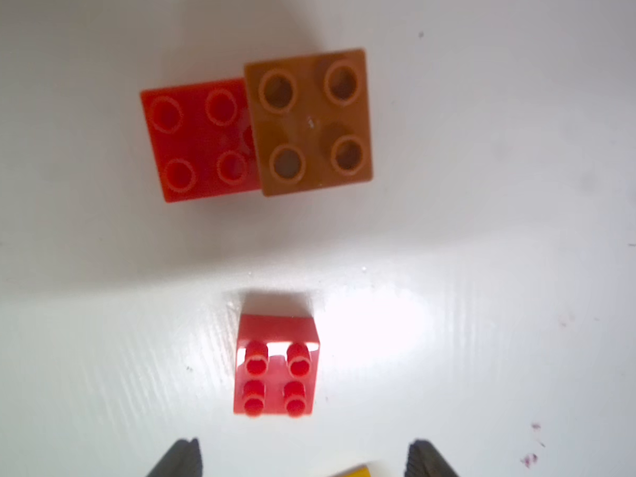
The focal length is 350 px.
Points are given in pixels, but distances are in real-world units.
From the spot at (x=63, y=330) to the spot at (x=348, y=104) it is 132 mm.
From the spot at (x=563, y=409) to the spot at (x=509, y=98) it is 146 mm.
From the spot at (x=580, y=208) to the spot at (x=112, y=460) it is 226 mm.
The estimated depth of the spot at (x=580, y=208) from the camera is 152 mm.
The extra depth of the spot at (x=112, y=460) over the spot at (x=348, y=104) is 56 mm.
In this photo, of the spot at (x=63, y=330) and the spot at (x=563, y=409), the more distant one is the spot at (x=563, y=409).
